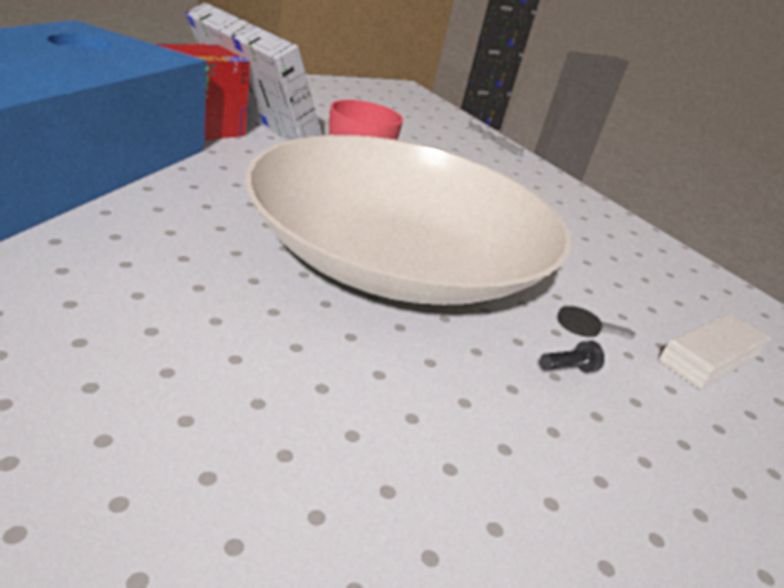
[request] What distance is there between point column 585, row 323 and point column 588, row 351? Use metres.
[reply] 0.039
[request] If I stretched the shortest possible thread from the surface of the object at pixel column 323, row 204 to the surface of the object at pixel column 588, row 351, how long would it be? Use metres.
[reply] 0.031
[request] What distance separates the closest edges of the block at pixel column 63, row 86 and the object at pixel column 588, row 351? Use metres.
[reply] 0.249
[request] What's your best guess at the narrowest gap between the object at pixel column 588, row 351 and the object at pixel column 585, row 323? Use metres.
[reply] 0.021
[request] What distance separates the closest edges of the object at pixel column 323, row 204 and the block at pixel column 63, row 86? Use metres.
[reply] 0.072
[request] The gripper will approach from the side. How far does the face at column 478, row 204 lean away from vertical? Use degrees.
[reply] 49
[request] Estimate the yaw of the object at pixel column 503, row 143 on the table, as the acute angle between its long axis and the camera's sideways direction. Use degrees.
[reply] 57
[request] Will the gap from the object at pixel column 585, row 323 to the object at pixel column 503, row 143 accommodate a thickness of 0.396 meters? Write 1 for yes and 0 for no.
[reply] 0
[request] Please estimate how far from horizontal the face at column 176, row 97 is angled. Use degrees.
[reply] 90
